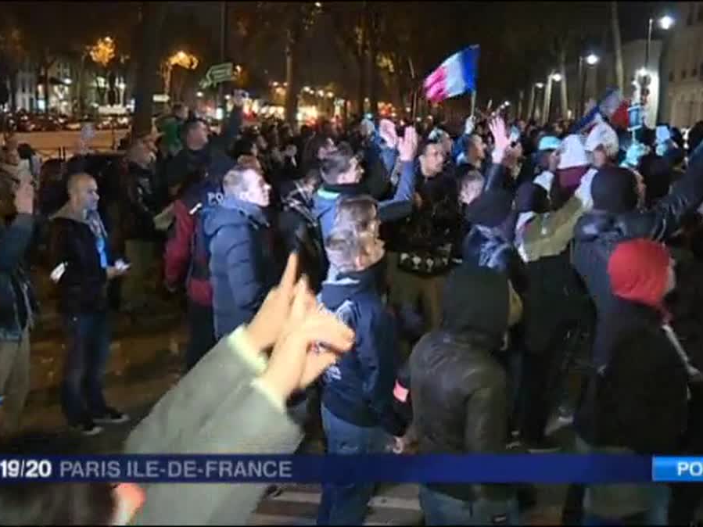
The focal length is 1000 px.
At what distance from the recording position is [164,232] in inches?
399

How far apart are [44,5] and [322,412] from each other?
3013cm

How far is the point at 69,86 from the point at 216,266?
33889 millimetres

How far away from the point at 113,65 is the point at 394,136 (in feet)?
103

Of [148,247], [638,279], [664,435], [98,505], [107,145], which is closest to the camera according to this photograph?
[98,505]

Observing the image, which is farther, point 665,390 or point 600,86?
point 600,86

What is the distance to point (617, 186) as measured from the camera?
5.30m

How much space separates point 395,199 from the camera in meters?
7.39

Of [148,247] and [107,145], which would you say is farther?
[107,145]

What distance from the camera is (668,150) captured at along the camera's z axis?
10.3 metres

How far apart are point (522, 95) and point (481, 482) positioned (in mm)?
12141

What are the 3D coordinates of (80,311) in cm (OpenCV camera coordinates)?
(-182, 32, 672)

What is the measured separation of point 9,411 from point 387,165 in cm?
412

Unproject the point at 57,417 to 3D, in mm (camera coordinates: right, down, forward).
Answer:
(-2111, 1110, 7199)

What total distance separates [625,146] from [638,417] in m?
7.00

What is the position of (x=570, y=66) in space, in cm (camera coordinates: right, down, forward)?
(341, -307, 1544)

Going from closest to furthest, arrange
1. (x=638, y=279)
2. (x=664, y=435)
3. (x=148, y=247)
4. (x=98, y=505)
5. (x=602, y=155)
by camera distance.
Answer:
(x=98, y=505) → (x=664, y=435) → (x=638, y=279) → (x=602, y=155) → (x=148, y=247)

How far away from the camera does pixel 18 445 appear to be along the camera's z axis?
224 cm

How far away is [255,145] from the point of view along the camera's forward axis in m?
10.8

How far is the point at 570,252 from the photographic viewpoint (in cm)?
643

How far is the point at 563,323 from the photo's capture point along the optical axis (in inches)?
254

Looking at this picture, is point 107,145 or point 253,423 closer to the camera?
point 253,423

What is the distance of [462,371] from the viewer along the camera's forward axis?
319 cm
